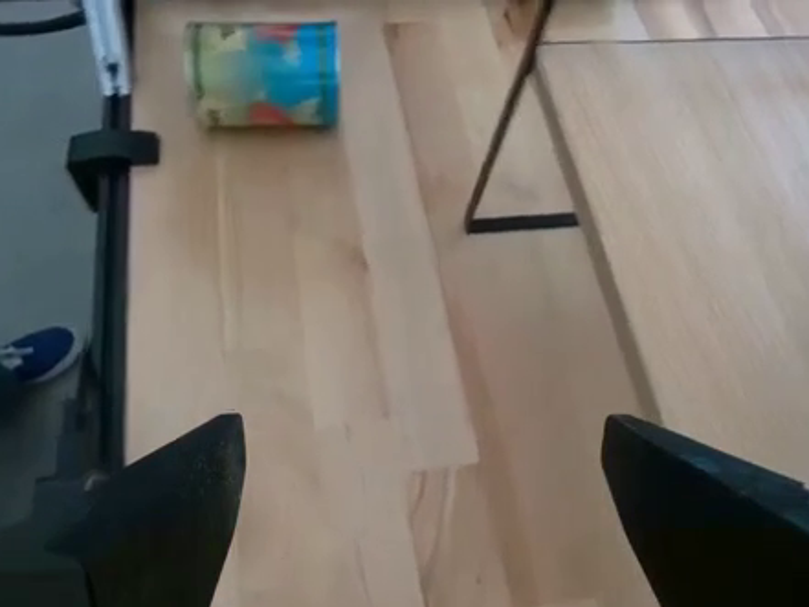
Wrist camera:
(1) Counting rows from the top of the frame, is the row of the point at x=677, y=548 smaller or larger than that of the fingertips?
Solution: Larger.
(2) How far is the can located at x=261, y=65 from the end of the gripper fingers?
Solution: 0.360 meters.
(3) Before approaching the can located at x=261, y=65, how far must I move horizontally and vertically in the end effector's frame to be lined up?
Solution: 0.089 meters left / 0.085 meters up.
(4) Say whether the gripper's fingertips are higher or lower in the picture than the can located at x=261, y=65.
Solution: Lower.
